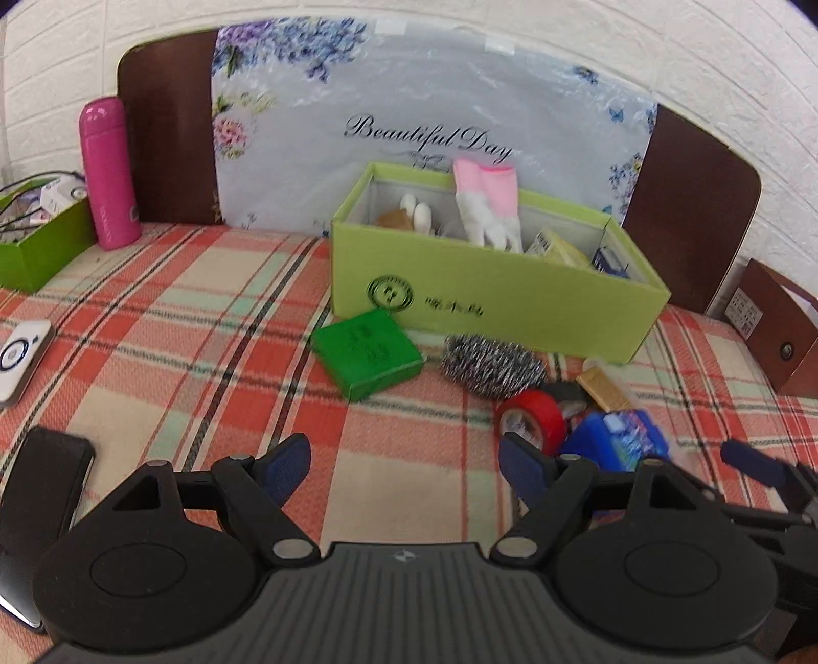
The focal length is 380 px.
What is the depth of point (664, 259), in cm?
40.3
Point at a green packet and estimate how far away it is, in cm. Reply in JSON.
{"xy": [368, 353], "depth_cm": 26.5}
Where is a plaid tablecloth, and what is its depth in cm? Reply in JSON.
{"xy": [154, 327], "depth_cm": 27.6}
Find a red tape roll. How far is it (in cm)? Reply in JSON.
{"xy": [532, 419], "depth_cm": 21.8}
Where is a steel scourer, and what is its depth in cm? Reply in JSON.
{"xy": [491, 360], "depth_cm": 25.2}
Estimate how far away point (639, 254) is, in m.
0.310
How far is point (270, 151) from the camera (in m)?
0.362
